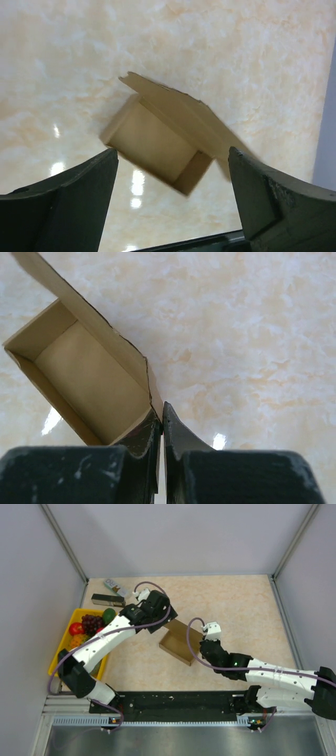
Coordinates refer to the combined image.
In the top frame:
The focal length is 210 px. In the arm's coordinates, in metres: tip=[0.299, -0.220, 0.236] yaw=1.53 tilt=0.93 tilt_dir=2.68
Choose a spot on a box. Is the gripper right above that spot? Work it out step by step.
Box: at (157, 139)
Spot straight below the gripper: (111, 131)
Gap right in the image ≈ 0.085 m
Gap up in the image ≈ -0.020 m
Image right, in the arm's axes = (cos(yaw), sin(yaw)) = (cos(1.53), sin(1.53)) = (0.041, 0.999)
Image up, in the arm's axes = (-sin(yaw), cos(yaw)) = (-0.999, 0.041)
Move = gap right × image right + gap up × image up = 0.085 × (0.041, 0.999) + (-0.020) × (-0.999, 0.041) = (0.023, 0.084) m
New position = tip + move = (0.299, -0.220) + (0.023, 0.084) = (0.322, -0.136) m
Distance to move = √(0.023² + 0.084²) = 0.087 m
Lined up (within 0.02 m)? 0.087 ≥ 0.02, so no
